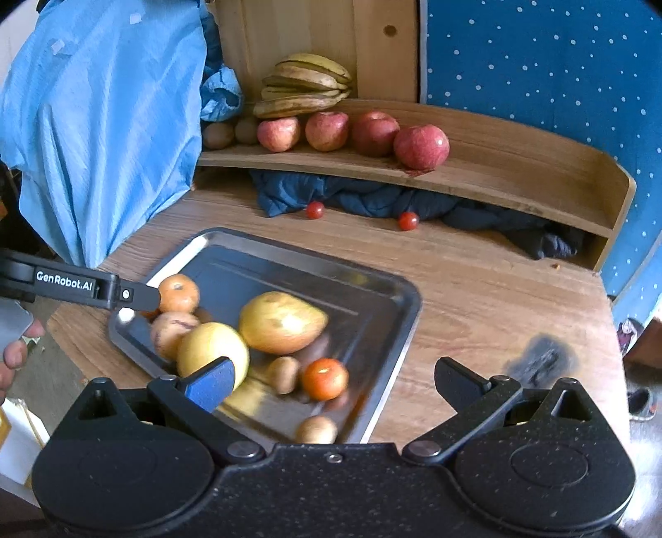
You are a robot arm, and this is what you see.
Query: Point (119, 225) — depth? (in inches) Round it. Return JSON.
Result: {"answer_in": 16}
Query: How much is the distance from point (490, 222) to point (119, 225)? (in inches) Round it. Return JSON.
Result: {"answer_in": 22}
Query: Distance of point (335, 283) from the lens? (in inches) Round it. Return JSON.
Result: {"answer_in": 13}
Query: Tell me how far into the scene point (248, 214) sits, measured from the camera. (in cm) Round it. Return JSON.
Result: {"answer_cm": 44}
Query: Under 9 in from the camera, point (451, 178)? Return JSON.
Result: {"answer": false}
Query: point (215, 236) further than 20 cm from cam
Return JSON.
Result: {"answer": true}
